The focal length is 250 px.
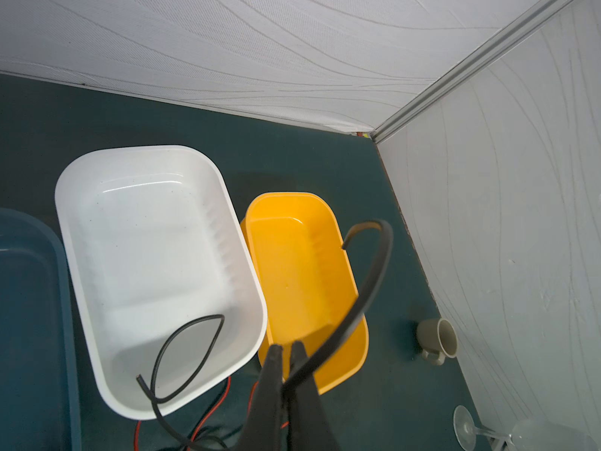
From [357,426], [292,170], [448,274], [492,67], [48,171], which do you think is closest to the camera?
[48,171]

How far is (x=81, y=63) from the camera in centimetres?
29.6

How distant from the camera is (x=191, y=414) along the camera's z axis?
276mm

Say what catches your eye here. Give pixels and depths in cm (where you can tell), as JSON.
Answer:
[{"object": "white tub", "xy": [151, 241], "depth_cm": 29.9}, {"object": "black cable", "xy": [357, 312]}]

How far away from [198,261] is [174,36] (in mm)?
275

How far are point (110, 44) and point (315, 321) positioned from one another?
1.484 ft

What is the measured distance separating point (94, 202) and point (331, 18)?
391 millimetres

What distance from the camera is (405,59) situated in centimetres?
50.0

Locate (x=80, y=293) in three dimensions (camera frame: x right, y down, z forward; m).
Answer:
(-0.185, 0.053, 0.200)

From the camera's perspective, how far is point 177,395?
229mm

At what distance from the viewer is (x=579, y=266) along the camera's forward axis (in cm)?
49.1

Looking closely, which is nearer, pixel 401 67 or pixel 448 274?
pixel 401 67

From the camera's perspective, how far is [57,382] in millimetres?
218

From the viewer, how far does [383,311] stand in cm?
51.0

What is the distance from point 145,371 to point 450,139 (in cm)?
70.9

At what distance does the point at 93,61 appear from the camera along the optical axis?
299 mm

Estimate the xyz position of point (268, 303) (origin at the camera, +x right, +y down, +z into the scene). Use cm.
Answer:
(-4.9, 10.5, 36.8)

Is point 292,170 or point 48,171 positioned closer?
point 48,171
